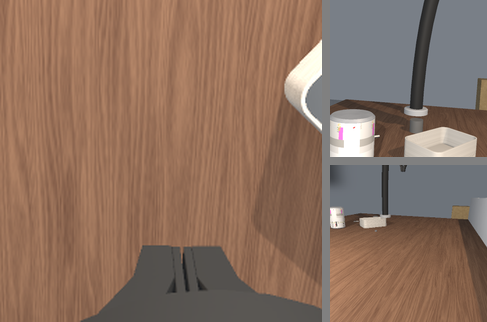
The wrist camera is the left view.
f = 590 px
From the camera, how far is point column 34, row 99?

Its depth is about 16.8 inches.

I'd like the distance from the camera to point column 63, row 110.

Approximately 16.9 inches.

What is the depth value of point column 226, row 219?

Looks like 18.2 inches.

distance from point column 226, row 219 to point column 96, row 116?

Just about 5.1 inches.

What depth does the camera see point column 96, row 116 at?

Its depth is about 17.0 inches.

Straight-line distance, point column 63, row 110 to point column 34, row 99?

0.9 inches

